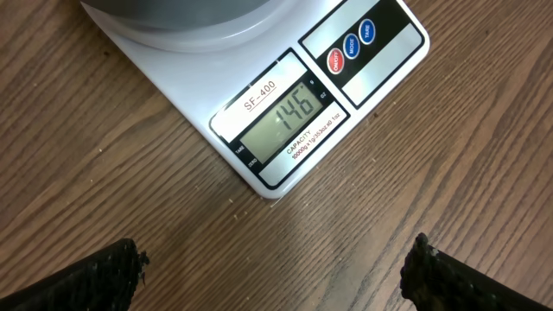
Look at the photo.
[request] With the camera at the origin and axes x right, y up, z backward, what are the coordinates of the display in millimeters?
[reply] (12, 29, -168)
